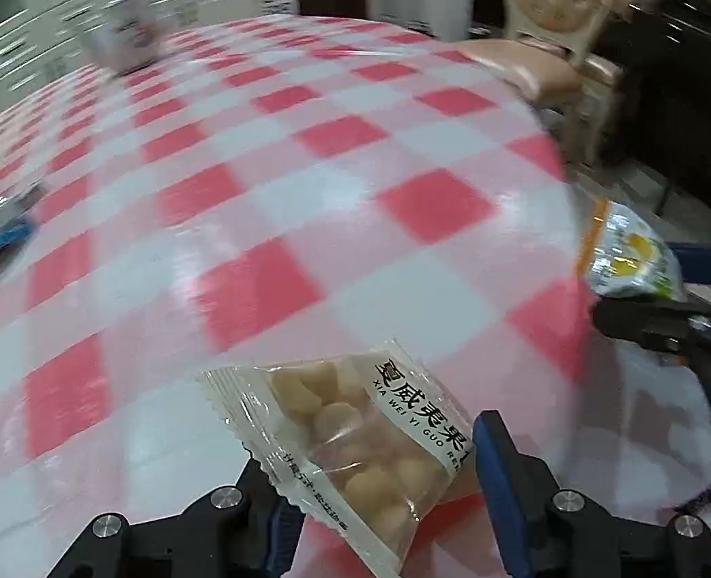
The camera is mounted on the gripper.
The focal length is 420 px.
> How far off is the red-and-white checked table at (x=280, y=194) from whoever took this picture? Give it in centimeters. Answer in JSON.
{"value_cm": 25.4}
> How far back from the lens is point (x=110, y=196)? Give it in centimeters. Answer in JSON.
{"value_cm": 28.8}
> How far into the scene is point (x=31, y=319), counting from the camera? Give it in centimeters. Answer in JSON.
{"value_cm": 20.6}
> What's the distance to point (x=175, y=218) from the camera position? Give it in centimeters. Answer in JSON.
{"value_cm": 25.1}
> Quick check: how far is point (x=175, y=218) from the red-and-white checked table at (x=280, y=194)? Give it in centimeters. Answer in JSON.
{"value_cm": 7.1}
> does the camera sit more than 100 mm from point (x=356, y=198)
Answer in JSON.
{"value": true}
